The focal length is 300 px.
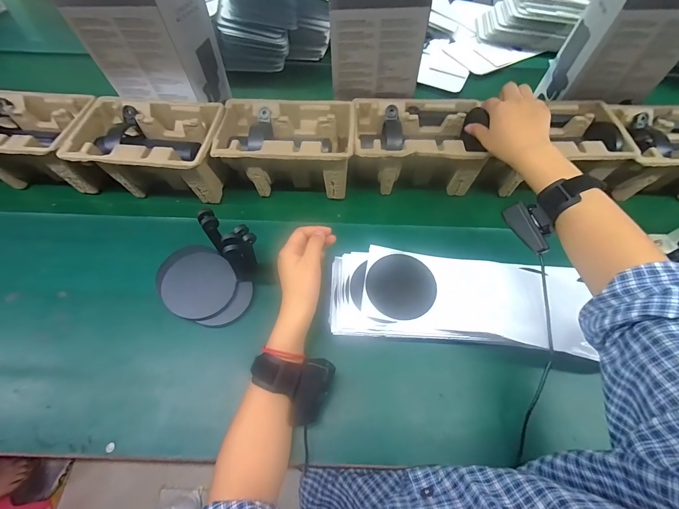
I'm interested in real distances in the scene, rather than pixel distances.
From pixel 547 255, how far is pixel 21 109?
88.3 centimetres

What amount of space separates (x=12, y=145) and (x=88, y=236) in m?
0.176

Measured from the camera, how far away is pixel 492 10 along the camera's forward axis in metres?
0.830

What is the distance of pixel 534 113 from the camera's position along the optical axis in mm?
382

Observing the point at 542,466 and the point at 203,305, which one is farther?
the point at 203,305

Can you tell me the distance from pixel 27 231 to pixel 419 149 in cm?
64.3

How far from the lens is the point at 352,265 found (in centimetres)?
42.3

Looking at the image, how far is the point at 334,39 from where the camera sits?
46.9 cm

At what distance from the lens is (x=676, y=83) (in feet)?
2.505

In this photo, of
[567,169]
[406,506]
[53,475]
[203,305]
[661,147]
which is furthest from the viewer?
[53,475]

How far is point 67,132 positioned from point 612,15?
878mm

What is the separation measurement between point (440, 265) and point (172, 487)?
1.085m

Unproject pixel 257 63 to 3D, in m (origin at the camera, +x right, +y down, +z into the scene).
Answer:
(-0.194, -0.455, 0.714)

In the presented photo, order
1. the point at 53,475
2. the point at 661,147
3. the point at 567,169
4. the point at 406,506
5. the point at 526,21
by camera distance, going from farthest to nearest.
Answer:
the point at 53,475 → the point at 526,21 → the point at 661,147 → the point at 567,169 → the point at 406,506

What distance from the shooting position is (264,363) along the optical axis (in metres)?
0.330

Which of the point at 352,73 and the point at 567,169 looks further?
the point at 352,73

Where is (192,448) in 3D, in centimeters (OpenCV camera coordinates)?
(-19.0, 25.1, 38.3)

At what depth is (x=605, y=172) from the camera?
1.587 ft

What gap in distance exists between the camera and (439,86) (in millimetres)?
723

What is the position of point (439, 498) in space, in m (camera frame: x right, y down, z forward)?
(0.097, 0.236, 0.283)

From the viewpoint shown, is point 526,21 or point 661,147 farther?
point 526,21

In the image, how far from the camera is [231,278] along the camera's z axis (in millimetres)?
438

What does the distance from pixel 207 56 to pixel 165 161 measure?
0.234 m
